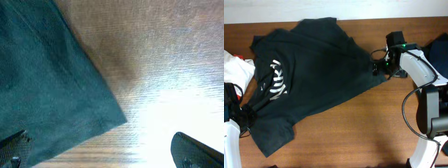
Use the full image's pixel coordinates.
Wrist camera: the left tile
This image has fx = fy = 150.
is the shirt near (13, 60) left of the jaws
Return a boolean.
true
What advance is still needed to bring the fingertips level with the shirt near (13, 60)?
around 5.3 centimeters
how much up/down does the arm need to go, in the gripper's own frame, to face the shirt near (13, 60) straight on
up by 3.5 centimeters
